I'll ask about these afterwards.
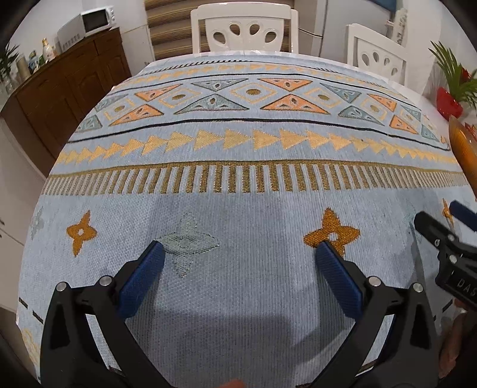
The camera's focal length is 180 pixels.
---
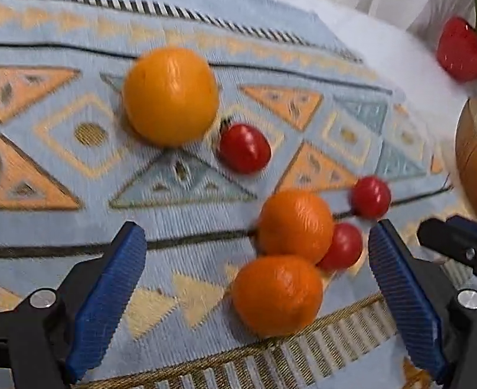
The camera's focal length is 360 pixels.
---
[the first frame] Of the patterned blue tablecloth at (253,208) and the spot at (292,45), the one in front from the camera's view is the patterned blue tablecloth at (253,208).
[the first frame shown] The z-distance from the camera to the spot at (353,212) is 12 centimetres.
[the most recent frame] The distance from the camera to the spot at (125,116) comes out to 20 centimetres.
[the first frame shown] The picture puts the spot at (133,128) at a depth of 18 centimetres.
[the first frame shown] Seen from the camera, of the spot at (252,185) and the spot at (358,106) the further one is the spot at (358,106).
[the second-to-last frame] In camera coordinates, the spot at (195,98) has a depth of 21 centimetres.
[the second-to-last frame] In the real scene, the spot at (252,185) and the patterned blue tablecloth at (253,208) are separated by 2 centimetres, point to point.
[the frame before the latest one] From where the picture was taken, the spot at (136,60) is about 125 centimetres away.
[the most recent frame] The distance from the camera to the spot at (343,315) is 19 centimetres.
